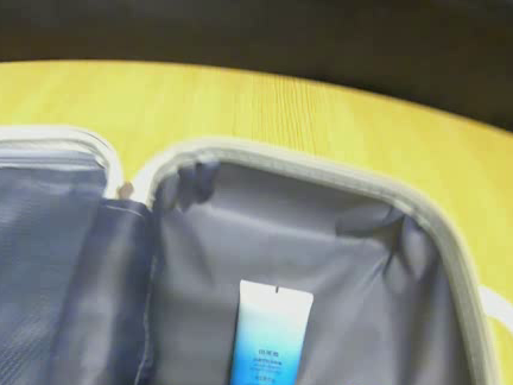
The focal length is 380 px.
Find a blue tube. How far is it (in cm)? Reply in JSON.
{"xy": [274, 309], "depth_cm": 22.1}
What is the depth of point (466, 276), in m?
0.210
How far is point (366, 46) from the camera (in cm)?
38.0
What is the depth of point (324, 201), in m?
0.255
